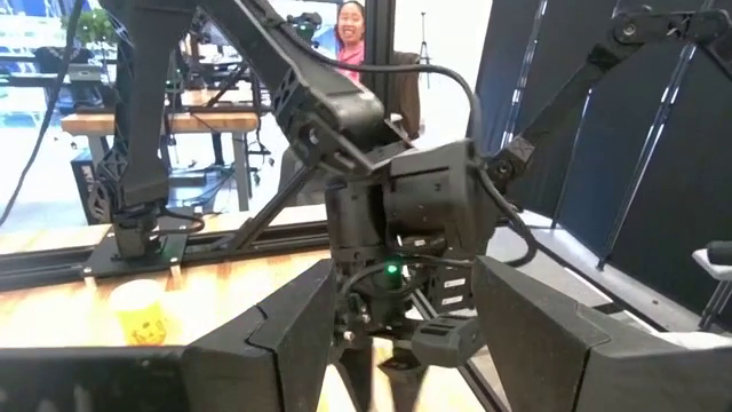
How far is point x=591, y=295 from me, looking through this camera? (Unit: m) 1.97
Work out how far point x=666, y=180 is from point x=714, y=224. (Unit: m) 0.30
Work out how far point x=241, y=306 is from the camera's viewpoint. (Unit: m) 0.48
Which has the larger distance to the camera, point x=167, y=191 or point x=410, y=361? point x=167, y=191
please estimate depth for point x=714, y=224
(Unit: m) 1.68
